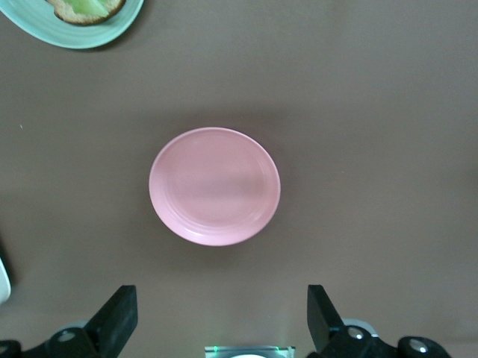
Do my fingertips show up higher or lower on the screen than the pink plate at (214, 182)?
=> lower
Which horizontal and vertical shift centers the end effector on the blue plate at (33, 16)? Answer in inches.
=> left 9.6 in; up 9.7 in
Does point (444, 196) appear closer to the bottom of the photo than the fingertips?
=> no
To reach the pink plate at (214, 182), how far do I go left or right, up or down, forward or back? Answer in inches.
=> left 1.3 in; up 1.4 in; forward 11.8 in
